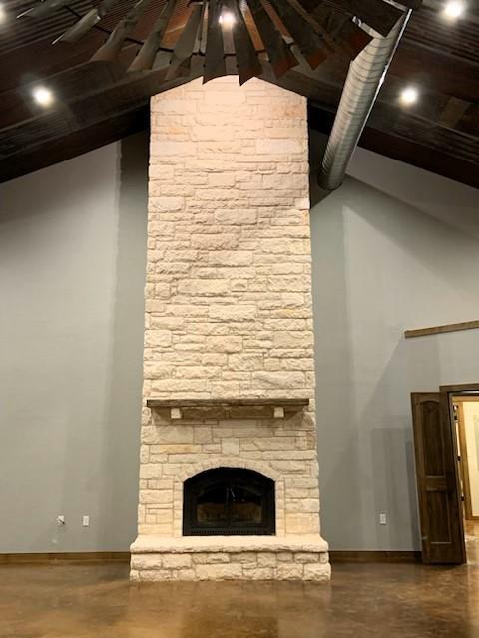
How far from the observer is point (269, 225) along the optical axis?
6125mm

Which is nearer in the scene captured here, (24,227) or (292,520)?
(292,520)

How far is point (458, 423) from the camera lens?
970cm

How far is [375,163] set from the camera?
704cm

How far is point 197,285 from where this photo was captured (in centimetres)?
597

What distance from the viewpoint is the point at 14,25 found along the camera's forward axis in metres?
4.55

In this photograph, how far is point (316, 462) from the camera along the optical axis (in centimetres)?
565

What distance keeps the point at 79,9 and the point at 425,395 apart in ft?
16.6

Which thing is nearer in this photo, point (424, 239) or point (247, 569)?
point (247, 569)

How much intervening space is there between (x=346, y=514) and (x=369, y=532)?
0.31 metres

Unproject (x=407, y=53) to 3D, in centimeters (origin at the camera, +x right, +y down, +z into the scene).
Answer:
(155, -245, 511)

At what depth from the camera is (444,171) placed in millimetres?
6855

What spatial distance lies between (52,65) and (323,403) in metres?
4.53

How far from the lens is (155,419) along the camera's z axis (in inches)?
224

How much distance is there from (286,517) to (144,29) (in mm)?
4926

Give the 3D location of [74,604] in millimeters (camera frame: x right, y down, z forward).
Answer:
(-1324, 2292, 4457)

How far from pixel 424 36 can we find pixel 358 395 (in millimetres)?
3749

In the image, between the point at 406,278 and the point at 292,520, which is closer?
the point at 292,520

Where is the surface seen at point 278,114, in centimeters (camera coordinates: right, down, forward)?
(45, -236, 639)

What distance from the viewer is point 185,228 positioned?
241 inches

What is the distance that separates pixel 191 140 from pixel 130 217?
4.03 ft
